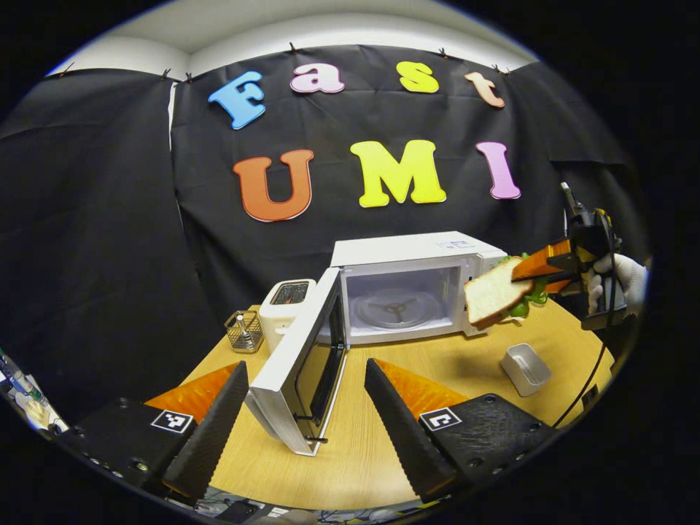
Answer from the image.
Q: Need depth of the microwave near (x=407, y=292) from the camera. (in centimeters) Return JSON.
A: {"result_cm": 70.1}
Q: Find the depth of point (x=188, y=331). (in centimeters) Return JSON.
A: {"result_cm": 70.5}
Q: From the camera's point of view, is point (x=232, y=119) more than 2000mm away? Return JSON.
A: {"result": false}
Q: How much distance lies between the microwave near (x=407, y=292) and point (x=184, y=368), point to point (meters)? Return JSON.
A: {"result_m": 0.901}
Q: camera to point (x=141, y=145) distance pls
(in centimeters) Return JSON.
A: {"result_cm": 47.2}
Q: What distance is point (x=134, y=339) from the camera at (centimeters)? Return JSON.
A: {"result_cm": 48.5}
